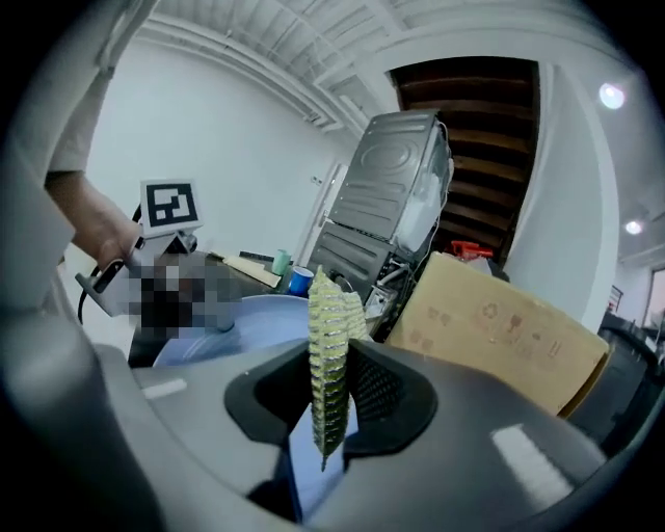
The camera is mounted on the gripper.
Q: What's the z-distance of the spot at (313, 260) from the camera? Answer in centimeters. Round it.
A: 102 centimeters.
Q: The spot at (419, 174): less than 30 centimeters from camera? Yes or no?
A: No.
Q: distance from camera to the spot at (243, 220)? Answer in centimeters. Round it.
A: 192 centimeters.
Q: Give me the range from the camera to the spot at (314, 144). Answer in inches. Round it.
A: 82 inches.
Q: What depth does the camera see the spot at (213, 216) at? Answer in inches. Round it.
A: 65 inches.
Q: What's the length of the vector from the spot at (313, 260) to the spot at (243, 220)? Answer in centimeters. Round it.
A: 153 centimeters.
